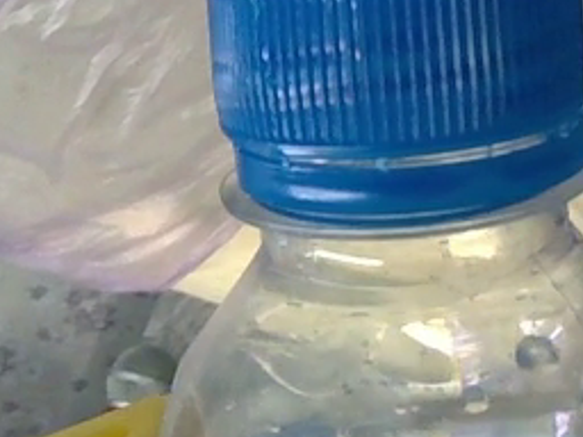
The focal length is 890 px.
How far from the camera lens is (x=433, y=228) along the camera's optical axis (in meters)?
0.070

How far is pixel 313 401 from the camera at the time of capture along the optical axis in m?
0.072

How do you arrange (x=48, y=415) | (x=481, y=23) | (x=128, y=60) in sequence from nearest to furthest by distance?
(x=481, y=23) < (x=128, y=60) < (x=48, y=415)

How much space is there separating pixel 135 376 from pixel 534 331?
61.4 cm

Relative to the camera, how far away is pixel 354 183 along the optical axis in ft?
0.230

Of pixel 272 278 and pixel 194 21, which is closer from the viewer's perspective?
pixel 272 278

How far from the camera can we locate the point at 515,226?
0.071m

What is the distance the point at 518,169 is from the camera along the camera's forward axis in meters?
0.069

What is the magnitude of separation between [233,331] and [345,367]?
12 mm

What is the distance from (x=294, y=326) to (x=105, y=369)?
0.759 meters

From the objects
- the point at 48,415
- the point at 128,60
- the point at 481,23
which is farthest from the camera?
the point at 48,415

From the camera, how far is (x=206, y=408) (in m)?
0.077

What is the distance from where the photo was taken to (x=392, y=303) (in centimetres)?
7.2

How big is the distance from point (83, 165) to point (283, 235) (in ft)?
0.552

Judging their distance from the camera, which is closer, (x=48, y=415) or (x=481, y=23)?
(x=481, y=23)

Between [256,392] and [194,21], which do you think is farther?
[194,21]

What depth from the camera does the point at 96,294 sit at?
2.639 ft

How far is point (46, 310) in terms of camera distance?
0.782m

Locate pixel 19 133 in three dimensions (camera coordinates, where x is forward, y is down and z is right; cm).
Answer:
(22.9, -2.2, -6.6)

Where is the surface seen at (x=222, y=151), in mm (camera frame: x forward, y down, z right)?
(243, -18, -18)

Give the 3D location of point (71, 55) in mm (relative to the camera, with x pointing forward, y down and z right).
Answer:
(220, -39, -52)

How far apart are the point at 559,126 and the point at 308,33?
0.021 meters
